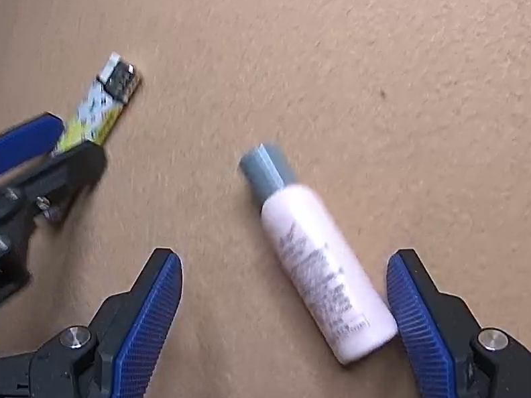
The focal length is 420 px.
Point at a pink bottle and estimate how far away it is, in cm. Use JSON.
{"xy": [322, 267], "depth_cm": 11.2}
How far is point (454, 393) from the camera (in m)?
0.064
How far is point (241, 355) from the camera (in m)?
0.131
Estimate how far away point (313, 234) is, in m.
0.116
